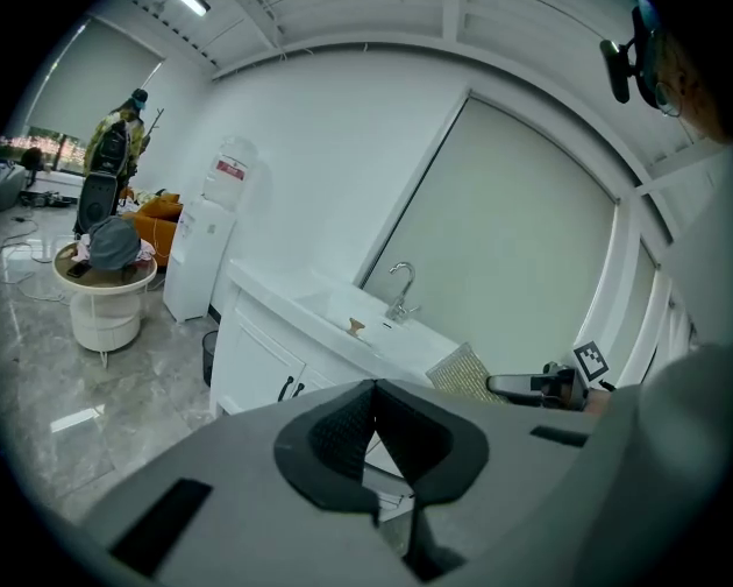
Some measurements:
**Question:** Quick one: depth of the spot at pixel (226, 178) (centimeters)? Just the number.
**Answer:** 84.6

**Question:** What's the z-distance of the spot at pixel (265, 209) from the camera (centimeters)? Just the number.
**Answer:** 101.1

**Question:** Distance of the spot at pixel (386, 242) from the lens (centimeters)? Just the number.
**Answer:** 100.9

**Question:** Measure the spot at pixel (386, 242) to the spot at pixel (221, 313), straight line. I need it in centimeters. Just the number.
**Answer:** 134.8

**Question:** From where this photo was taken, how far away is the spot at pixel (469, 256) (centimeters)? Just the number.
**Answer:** 91.8

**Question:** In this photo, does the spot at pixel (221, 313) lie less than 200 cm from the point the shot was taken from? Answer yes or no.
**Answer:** Yes.

